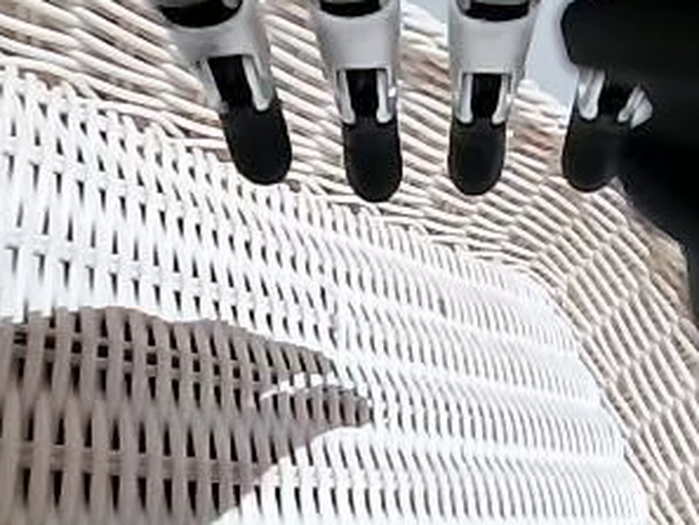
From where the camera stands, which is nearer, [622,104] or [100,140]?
[622,104]

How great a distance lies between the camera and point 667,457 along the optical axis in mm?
283

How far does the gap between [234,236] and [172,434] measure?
0.077 meters

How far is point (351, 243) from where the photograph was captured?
26.4 centimetres

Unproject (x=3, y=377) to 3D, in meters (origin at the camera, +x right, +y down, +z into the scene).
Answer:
(-0.070, 0.024, 0.152)

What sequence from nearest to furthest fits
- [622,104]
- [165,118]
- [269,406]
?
[622,104] → [269,406] → [165,118]

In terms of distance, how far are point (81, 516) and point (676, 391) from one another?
241 millimetres

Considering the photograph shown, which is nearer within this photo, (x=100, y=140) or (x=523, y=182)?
(x=100, y=140)

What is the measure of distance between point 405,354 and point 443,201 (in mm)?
75

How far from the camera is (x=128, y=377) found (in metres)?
0.172

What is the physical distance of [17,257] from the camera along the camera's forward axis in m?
0.176

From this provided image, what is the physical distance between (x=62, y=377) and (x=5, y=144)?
6.7 centimetres

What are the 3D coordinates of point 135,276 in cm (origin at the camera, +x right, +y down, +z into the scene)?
(-5.5, 0.4, 19.4)

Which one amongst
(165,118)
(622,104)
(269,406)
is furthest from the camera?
(165,118)

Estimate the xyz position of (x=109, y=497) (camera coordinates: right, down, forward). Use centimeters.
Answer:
(-4.9, 4.8, 14.8)

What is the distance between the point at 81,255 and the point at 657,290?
23.3 centimetres

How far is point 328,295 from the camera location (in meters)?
0.237

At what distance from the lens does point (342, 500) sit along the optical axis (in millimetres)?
185

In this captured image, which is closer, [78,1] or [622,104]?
[622,104]

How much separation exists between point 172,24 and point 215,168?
128mm

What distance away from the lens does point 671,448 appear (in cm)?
28.3

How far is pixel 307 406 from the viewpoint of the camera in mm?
200

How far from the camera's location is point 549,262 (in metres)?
0.330
